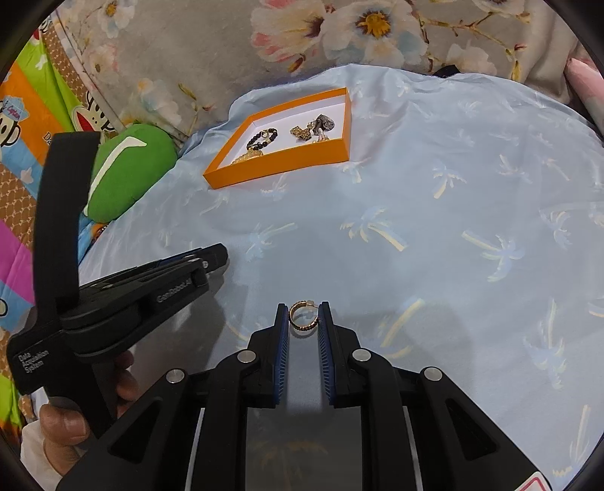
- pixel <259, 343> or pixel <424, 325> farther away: pixel <424, 325>
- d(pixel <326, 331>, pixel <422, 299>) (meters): 0.066
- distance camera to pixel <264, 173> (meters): 0.283
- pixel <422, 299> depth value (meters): 0.121
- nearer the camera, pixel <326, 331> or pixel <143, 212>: pixel <326, 331>
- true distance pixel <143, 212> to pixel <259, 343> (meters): 0.453
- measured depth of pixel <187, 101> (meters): 0.469
